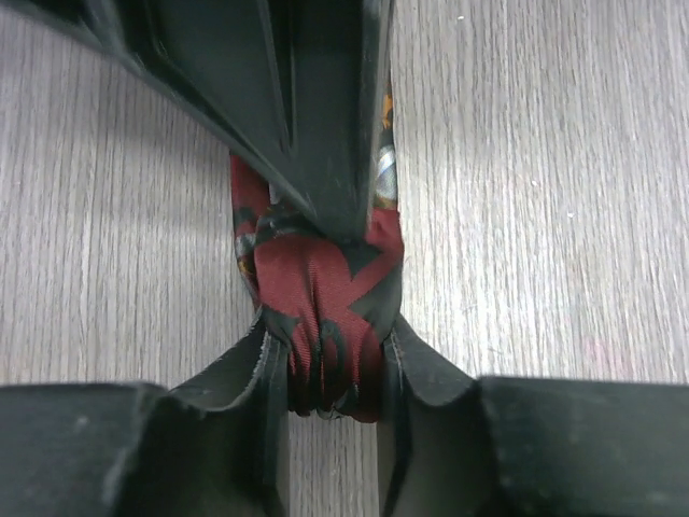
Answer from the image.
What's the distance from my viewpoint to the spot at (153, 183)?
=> 16.5 centimetres
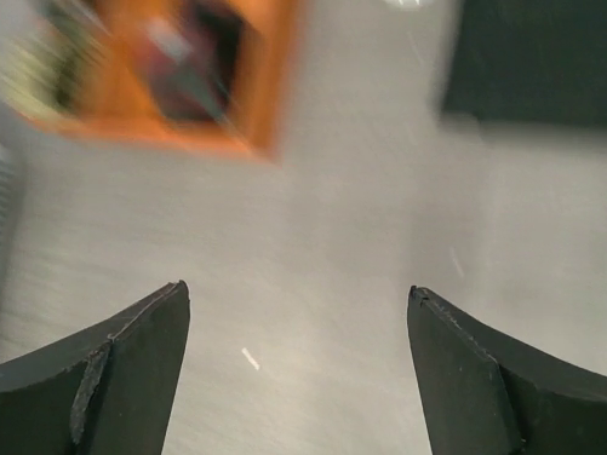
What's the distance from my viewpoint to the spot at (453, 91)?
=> 31.7 centimetres
